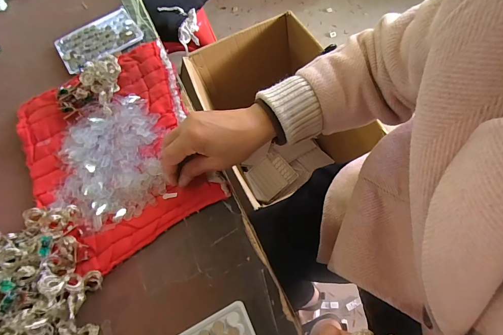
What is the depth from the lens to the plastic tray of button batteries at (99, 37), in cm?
50.2
